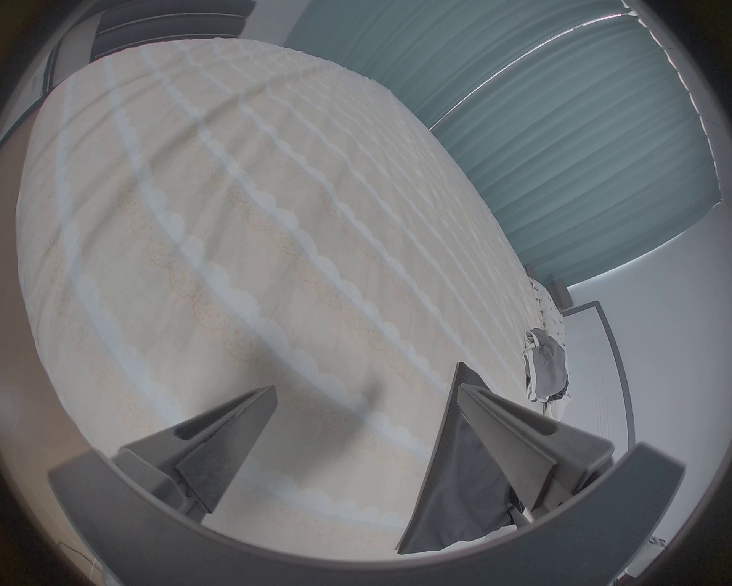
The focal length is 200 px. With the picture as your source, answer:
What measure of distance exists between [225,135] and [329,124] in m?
0.185

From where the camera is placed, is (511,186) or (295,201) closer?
(295,201)

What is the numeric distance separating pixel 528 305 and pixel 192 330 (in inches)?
42.94

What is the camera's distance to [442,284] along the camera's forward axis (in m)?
0.289

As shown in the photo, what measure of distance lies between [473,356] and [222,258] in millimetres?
339

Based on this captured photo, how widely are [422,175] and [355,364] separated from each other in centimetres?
45.9

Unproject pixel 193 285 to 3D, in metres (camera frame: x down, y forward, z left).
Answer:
(-0.005, 0.101, 0.109)

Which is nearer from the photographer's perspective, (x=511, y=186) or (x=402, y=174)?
(x=402, y=174)

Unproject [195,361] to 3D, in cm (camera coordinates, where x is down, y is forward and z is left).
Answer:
(3.9, 8.9, 9.8)

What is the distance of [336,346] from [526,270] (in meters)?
1.905

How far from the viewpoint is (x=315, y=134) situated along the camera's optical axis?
0.751ft

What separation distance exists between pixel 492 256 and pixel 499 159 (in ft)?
3.486

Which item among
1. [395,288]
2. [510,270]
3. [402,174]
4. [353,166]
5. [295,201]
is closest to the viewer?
[295,201]

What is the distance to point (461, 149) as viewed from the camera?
1.127 metres

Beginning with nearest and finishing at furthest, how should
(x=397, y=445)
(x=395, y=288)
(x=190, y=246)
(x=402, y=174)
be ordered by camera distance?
(x=190, y=246) < (x=397, y=445) < (x=395, y=288) < (x=402, y=174)

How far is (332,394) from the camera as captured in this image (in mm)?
135

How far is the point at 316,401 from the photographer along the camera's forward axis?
0.126 meters

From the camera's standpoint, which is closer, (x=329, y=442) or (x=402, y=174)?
(x=329, y=442)

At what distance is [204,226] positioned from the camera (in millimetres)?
115

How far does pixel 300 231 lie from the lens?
167 millimetres

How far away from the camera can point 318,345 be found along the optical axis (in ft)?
0.469

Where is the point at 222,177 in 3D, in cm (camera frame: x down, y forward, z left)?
(-10.1, 13.4, 12.5)

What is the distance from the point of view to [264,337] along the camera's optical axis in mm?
120
